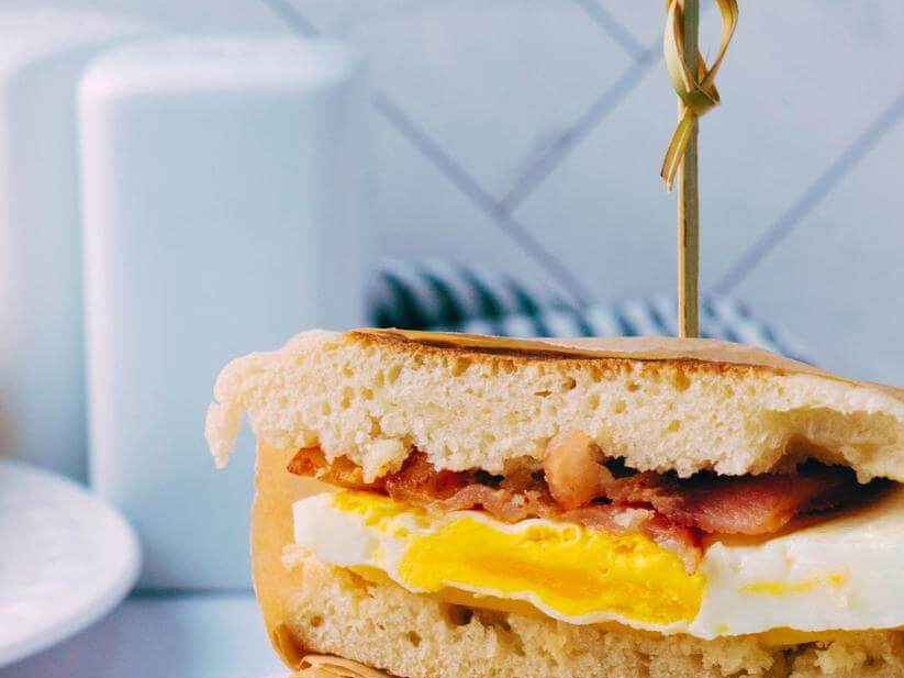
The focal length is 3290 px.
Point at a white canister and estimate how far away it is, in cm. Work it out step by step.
Location: (207, 263)
Edge pixels: (154, 585), (248, 42)
Apparent size = sqrt((248 - 154)**2 + (585 - 42)**2) = 551 px
Actual size ~ 9.1 cm
Distance = focal length * actual size / apparent size = 3290 * 9.1 / 551 = 54.3 cm
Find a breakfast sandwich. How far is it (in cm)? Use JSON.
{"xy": [726, 552], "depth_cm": 34.8}
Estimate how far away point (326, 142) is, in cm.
54.3
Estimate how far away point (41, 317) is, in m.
0.571
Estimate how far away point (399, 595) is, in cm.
37.0
